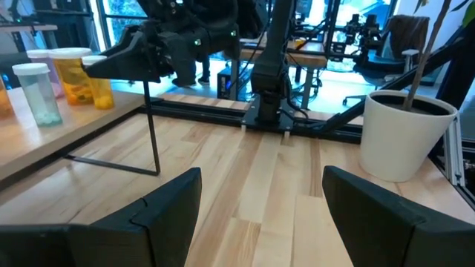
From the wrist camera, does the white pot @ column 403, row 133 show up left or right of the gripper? right
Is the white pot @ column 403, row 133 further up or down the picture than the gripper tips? up
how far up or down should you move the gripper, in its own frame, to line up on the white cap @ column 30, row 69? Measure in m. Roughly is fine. 0.04 meters up
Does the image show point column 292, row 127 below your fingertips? no
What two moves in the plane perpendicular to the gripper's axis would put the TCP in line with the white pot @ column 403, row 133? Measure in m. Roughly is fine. 0.24 meters to the right and 0.07 meters down
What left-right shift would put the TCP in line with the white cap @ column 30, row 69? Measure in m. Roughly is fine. 0.21 meters to the left
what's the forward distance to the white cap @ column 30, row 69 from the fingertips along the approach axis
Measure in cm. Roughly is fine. 14 centimeters
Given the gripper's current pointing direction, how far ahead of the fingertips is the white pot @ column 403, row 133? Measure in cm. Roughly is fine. 25 centimeters
